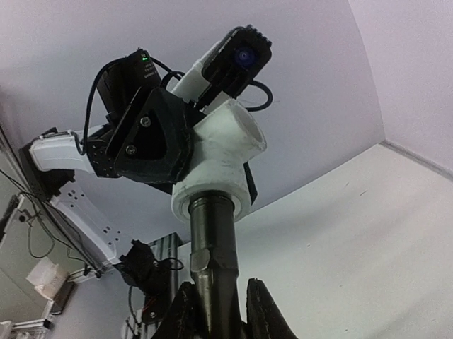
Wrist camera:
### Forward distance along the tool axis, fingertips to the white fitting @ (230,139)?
50 millimetres

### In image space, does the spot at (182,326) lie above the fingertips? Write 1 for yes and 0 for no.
0

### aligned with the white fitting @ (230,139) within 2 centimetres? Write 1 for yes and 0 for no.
0

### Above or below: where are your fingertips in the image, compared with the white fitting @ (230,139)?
below

